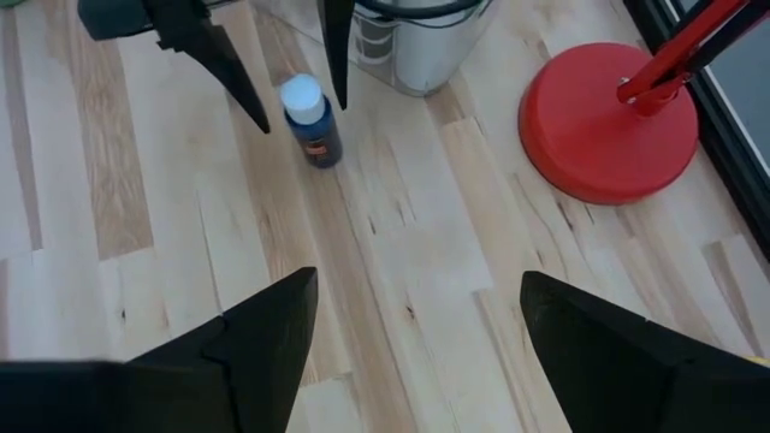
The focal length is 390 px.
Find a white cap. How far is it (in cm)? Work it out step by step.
Pixel: (303, 101)
Edges: (292, 78), (314, 122)
Span in pixels = sqrt((314 - 292)^2 + (122 - 78)^2) = 49 px
Physical span: about 3.1 cm
Distance = focal length * physical span / span in pixels = 390 * 3.1 / 49 = 24.7 cm
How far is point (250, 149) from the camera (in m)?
0.350
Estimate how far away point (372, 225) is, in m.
0.334
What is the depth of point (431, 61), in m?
0.313
